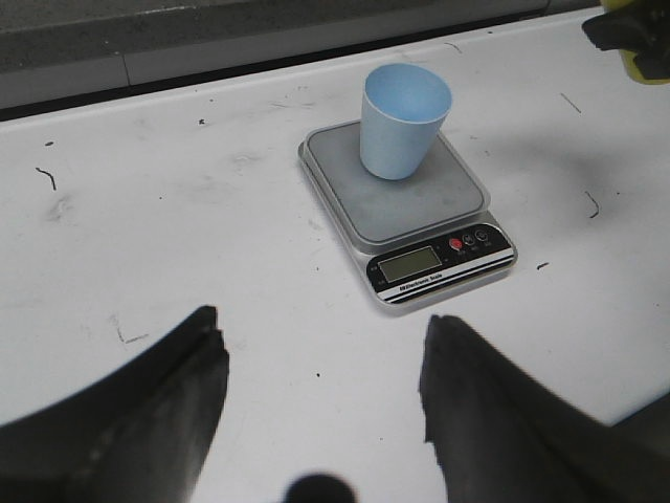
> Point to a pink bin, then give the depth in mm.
This image doesn't seem to have a pink bin in it.
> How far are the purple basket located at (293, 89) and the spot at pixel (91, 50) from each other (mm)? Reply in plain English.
I can't spot any purple basket.
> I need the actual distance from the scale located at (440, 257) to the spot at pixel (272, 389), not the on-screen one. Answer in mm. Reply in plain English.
A string stretched from the scale located at (440, 257) to the spot at pixel (272, 389) would measure 181 millimetres.
